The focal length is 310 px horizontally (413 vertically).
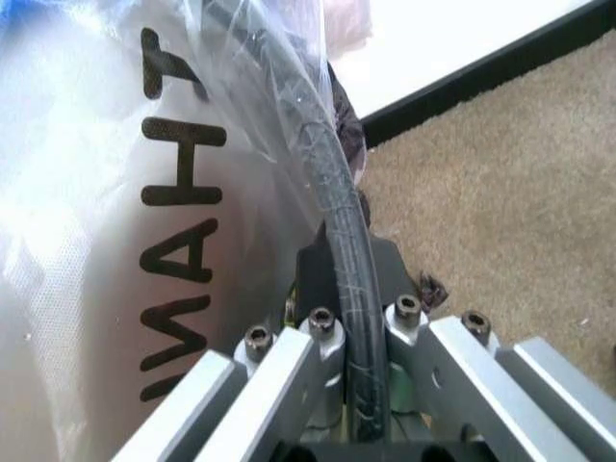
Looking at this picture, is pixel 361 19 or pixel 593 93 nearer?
pixel 361 19

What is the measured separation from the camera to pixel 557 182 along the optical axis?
408 mm

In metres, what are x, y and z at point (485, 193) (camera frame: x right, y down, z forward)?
(0.253, -0.043, 0.437)

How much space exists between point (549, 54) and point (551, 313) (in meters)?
0.320

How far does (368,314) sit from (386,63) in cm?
42.7

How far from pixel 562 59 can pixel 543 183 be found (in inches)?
7.37

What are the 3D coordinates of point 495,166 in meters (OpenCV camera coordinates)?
(0.274, -0.075, 0.449)

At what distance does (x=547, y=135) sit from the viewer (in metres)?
0.441

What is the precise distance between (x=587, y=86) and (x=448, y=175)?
0.219 metres

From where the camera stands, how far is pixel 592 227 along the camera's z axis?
0.371 m

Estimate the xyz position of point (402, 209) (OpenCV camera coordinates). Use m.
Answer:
(0.147, -0.029, 0.475)

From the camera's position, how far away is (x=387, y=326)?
93 mm

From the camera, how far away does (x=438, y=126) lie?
510 millimetres

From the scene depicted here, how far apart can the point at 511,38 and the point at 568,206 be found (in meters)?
0.206

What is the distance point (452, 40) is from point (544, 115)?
0.159 m

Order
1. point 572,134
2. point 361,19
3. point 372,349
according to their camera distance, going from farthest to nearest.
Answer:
point 572,134 > point 361,19 > point 372,349

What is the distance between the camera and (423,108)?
50.5 cm

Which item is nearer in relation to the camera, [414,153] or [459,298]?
[459,298]

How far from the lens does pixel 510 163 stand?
0.442 meters

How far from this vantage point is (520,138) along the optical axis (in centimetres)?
45.3

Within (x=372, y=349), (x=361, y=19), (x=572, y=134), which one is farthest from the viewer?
(x=572, y=134)

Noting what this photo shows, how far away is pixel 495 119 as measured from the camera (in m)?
0.478
